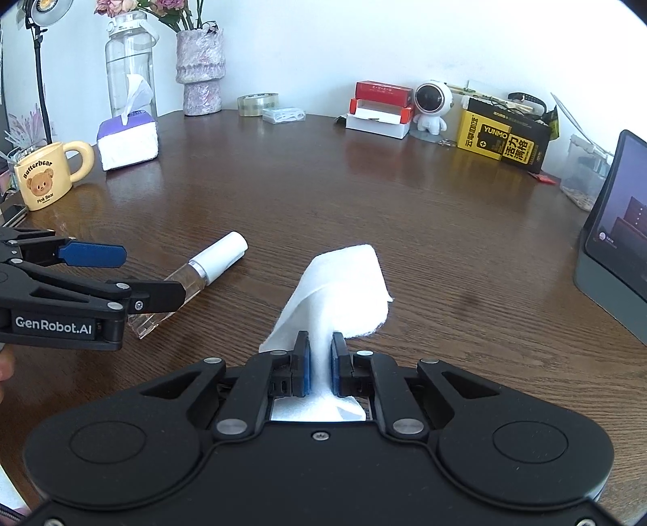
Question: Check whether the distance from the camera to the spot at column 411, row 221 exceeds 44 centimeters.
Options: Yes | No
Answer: No

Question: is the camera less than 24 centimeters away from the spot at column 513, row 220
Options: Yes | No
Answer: No

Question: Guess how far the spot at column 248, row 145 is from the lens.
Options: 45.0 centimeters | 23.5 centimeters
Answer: 45.0 centimeters

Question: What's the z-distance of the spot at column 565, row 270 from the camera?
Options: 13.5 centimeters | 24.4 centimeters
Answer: 24.4 centimeters

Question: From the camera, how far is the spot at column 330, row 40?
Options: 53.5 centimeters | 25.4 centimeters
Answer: 53.5 centimeters

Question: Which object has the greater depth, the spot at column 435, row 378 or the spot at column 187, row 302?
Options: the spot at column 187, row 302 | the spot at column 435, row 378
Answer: the spot at column 187, row 302

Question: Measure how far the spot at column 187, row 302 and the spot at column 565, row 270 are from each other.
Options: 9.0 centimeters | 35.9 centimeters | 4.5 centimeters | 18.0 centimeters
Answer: 35.9 centimeters

